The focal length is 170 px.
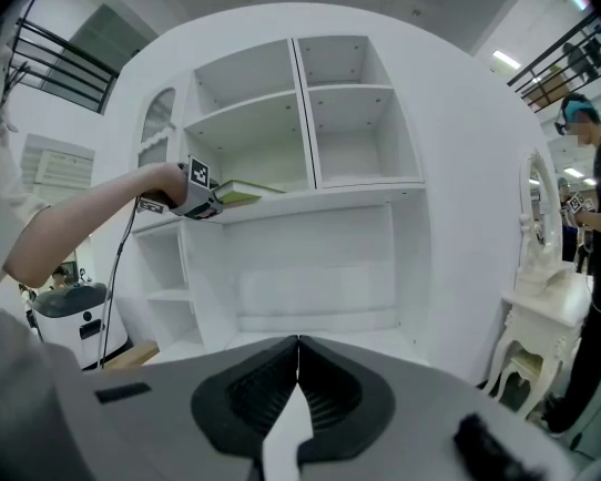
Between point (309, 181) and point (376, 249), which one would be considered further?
point (376, 249)

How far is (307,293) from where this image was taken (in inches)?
25.97

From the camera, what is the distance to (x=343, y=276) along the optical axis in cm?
64.1

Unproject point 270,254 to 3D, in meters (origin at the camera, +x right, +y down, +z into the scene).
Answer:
(-0.126, 0.057, 0.680)

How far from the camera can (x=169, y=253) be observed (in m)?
0.645

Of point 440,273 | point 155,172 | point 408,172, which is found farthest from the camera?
point 408,172

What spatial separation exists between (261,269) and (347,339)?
1.460ft

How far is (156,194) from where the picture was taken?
0.251 metres

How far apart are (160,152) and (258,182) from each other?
396 mm

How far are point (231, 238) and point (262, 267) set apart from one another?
0.620 feet

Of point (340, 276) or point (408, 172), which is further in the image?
point (340, 276)

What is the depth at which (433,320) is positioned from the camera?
1.161 feet

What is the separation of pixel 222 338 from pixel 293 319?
0.295 metres

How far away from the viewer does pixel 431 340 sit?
35.0 centimetres

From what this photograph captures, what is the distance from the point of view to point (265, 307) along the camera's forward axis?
68.3 cm

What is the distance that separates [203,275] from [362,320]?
0.626 m

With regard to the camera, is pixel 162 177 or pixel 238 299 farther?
pixel 238 299

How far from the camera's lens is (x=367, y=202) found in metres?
0.550

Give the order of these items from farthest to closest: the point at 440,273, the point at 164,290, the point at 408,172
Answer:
the point at 164,290
the point at 408,172
the point at 440,273

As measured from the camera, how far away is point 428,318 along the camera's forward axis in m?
0.372

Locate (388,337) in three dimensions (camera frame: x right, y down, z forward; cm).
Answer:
(33.1, 35.6, 52.4)

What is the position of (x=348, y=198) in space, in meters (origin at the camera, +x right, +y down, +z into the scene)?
(0.145, -0.126, 0.489)

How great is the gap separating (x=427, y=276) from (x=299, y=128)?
2.163ft
